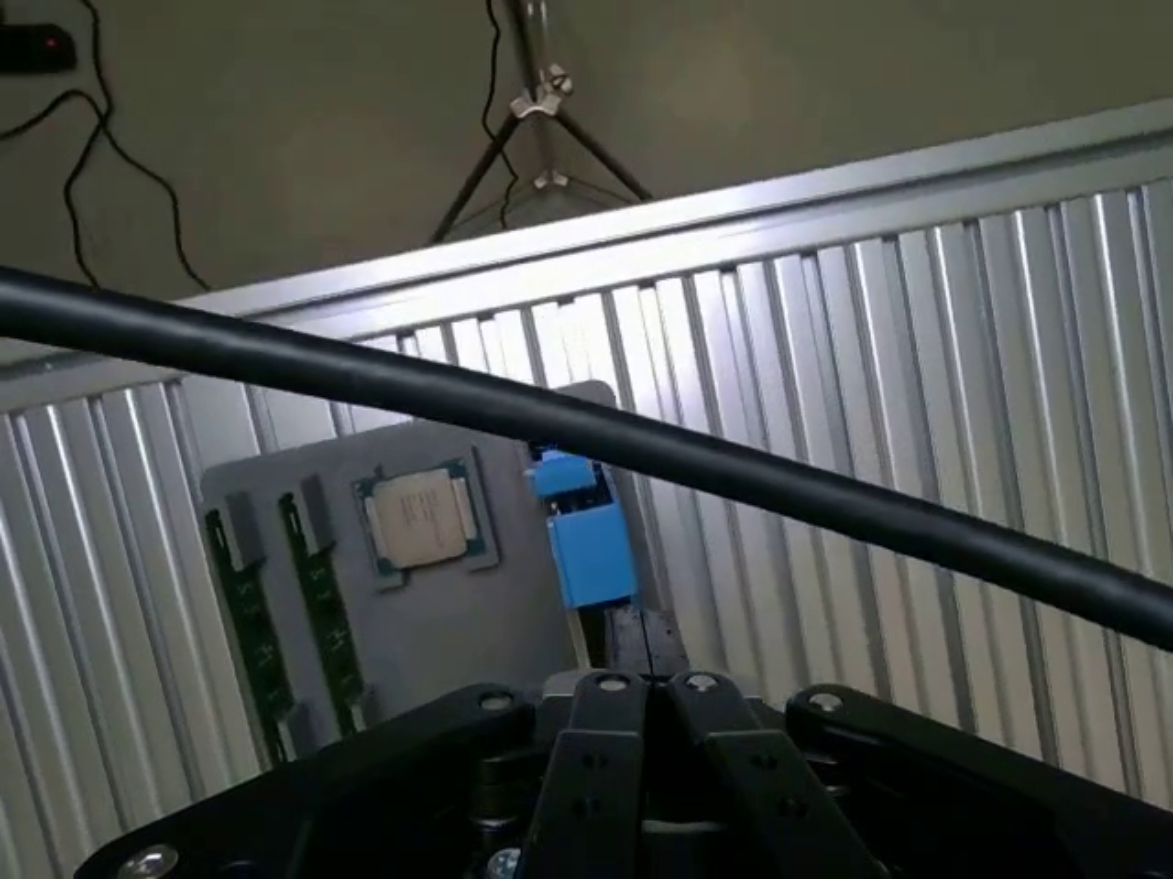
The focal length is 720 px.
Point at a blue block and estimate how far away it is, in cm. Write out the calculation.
Position in the image: (589, 541)
Edge pixels: (555, 564), (629, 548)
Size in the image = √((629 - 555)² + (564 - 548)²) = 76 px
Physical size ≈ 2.0 cm
Depth = focal length · physical size / size in the image = 720 · 2.0 / 76 = 18.9 cm
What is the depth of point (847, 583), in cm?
36.3
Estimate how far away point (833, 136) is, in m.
1.199
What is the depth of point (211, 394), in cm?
35.3
